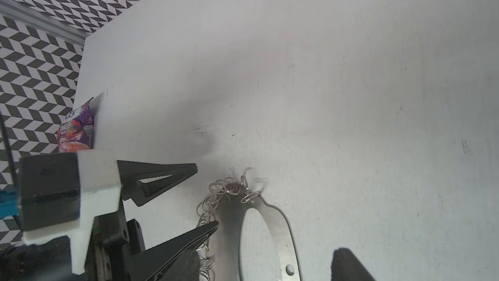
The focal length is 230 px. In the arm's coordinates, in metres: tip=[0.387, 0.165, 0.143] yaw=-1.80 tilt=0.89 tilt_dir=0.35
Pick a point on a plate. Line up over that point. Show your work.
Plate: pixel (286, 242)
Where the gripper would land: (337, 222)
Gap right in the image ≈ -0.049 m
Gap up in the image ≈ -0.020 m
Image right, in the arm's axes = (cos(yaw), sin(yaw)) = (cos(-1.80), sin(-1.80)) = (-0.227, -0.974)
Image up, in the arm's axes = (-sin(yaw), cos(yaw)) = (0.974, -0.227)
Move = gap right × image right + gap up × image up = -0.049 × (-0.227, -0.974) + (-0.020) × (0.974, -0.227) = (-0.008, 0.052) m
Goal = tip + move = (0.387, 0.165) + (-0.008, 0.052) = (0.379, 0.217) m
Distance to move = √((-0.008)² + 0.052²) = 0.053 m
Lined up to begin with (within 0.02 m)? 0.053 ≥ 0.02, so no
